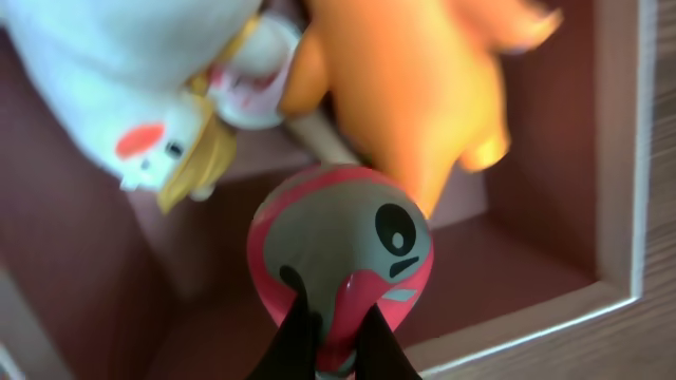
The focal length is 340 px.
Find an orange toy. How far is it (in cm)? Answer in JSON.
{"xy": [412, 84], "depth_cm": 11.8}
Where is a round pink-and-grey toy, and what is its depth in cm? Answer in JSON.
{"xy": [343, 243], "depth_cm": 8.5}
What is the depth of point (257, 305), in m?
0.18
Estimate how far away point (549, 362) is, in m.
0.25
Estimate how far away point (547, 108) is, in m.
0.13
